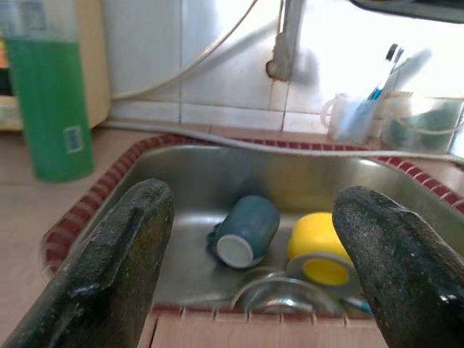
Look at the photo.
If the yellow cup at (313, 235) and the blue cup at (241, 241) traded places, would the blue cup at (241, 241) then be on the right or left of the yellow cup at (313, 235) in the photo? right
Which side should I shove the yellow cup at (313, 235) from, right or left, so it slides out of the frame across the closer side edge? left
